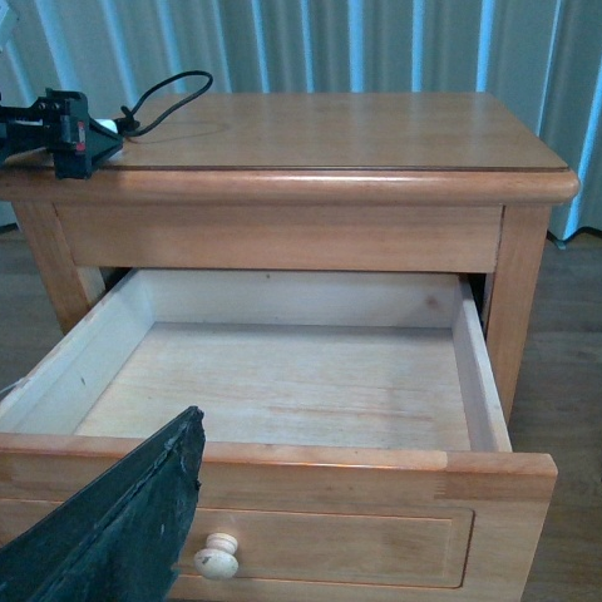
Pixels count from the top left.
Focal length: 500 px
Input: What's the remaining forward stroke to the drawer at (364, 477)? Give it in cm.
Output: Roughly 10.8 centimeters.
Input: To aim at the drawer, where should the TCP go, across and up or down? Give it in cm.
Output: Move 0.5 centimeters to the left and 14.1 centimeters down.
